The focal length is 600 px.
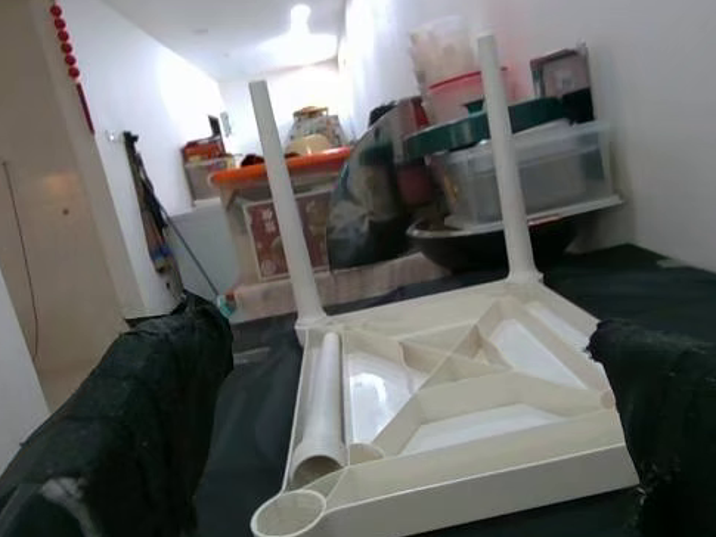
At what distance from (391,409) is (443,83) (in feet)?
3.494

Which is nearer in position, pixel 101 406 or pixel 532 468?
pixel 101 406

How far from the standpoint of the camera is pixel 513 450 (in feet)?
1.538

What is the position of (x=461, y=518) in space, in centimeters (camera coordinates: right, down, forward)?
(7.4, 17.8, 42.8)

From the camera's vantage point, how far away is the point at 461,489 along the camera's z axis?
428 millimetres

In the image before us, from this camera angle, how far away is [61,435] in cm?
6.6

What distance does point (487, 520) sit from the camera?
1.423 ft

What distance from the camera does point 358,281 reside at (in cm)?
143.9

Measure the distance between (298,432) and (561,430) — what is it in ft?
0.795

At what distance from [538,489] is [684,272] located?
57.4cm

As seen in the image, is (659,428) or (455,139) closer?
(659,428)

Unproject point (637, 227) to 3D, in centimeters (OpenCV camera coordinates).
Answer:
(48.3, -7.0, 102.3)

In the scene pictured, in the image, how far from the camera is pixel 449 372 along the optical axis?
2.166 ft

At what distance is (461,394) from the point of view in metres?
0.600

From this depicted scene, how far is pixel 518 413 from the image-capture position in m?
0.571

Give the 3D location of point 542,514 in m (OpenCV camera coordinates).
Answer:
(0.131, 0.174, 0.425)

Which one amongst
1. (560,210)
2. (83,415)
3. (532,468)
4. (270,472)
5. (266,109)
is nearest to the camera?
(83,415)

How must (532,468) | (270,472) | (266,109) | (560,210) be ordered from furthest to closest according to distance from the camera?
1. (560,210)
2. (266,109)
3. (270,472)
4. (532,468)

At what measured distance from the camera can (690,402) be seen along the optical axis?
0.249 feet

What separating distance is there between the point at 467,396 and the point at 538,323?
200 mm

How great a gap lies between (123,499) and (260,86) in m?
0.818

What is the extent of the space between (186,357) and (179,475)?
1.6cm

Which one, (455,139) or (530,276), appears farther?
(455,139)
